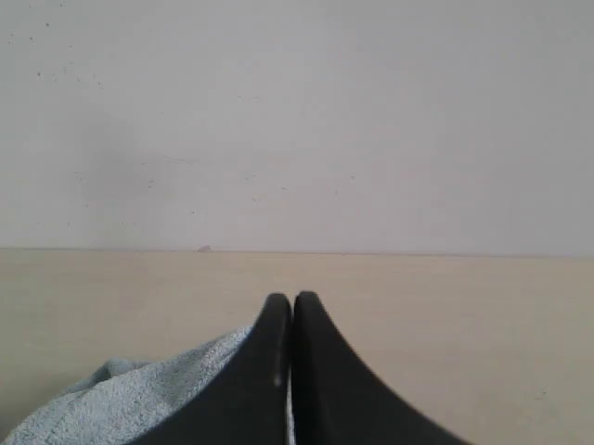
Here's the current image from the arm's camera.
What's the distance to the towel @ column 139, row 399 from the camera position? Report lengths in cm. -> about 40.4 cm
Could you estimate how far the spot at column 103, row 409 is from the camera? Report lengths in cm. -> about 38.5 cm
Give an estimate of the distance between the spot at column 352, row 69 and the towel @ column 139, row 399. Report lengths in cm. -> about 45.5 cm
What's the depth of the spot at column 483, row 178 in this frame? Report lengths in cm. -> about 64.5 cm
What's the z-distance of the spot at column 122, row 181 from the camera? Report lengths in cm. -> about 69.7 cm
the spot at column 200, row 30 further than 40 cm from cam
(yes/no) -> yes
